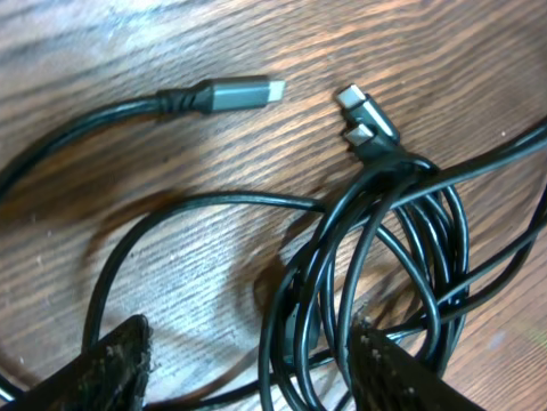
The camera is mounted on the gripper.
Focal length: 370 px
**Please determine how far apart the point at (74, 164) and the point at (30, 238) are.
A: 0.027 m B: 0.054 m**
A: 0.027 m

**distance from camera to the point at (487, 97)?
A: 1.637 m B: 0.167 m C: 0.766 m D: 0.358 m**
B: 0.167 m

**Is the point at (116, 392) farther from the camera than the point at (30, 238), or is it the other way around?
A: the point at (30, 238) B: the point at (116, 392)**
A: the point at (30, 238)

